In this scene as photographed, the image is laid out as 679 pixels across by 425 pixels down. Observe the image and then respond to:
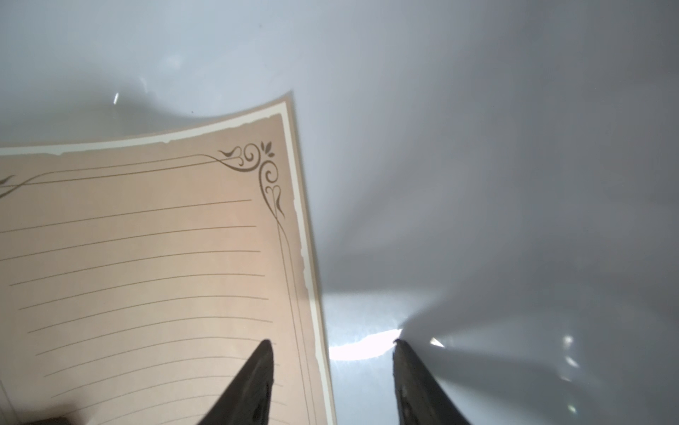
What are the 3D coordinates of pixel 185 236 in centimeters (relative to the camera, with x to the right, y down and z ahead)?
(-8.0, 1.1, 13.0)

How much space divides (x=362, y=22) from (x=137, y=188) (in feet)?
0.44

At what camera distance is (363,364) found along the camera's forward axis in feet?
0.36

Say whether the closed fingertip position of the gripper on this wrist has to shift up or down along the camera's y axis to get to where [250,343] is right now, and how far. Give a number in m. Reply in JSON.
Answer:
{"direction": "down", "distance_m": 0.018}

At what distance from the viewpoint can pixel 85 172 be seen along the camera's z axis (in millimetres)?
127

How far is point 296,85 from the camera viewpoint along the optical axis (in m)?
0.09

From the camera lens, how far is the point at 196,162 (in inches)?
4.83

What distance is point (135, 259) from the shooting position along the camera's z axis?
5.22 inches

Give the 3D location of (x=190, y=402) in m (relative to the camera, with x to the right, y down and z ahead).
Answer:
(-0.085, 0.106, 0.144)

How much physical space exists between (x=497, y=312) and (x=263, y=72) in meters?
0.12

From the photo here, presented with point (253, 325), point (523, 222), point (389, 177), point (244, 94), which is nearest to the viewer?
point (523, 222)

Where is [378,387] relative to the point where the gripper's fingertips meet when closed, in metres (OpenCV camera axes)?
(0.020, 0.022, 0.012)

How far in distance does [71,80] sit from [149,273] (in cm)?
9.5

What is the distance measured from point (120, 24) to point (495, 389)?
0.626ft

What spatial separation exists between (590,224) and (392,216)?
49 millimetres

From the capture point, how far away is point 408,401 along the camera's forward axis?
7.9 cm

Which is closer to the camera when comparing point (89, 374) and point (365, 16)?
point (365, 16)

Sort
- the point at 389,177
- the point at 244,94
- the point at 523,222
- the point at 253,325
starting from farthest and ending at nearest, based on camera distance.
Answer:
the point at 253,325 > the point at 244,94 > the point at 389,177 > the point at 523,222

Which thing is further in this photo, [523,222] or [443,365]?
[443,365]

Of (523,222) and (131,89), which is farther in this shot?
(131,89)

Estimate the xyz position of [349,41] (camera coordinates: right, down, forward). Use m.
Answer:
(0.006, -0.053, 0.079)

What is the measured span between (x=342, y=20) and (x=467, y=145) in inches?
2.18

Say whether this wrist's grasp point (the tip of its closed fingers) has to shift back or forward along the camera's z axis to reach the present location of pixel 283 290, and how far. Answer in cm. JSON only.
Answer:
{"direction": "forward", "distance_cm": 3.2}

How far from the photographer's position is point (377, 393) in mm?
108

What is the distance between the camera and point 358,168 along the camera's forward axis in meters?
0.09

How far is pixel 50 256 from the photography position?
12.9 centimetres

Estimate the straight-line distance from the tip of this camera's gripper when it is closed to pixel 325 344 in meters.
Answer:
0.03
